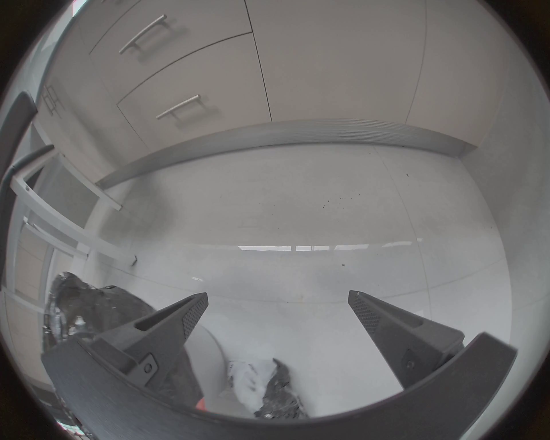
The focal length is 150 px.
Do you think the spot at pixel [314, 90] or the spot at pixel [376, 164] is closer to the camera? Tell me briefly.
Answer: Pretty sure it's the spot at pixel [314, 90].
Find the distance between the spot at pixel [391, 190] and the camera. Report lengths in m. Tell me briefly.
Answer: About 0.323 metres.
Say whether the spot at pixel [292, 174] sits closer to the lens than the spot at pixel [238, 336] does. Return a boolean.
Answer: false
